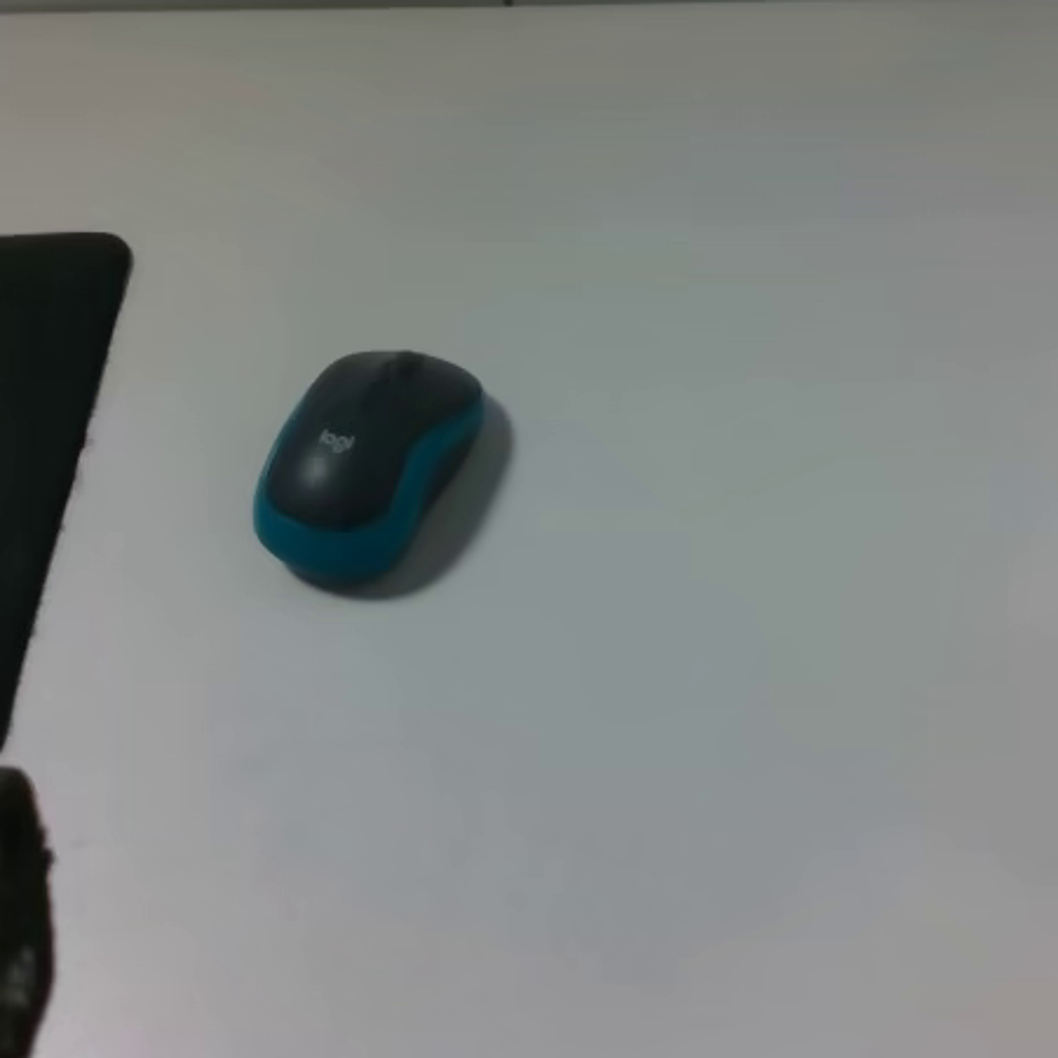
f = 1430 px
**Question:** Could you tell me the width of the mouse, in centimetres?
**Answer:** 5.5 centimetres

